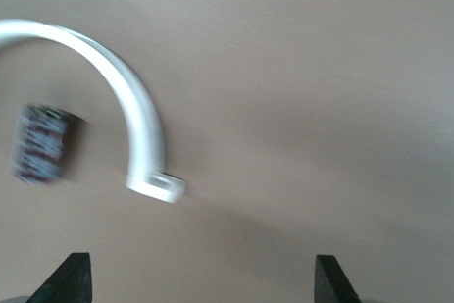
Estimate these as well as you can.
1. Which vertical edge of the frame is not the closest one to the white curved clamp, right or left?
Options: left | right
right
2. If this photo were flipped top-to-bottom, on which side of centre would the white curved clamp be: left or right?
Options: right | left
left
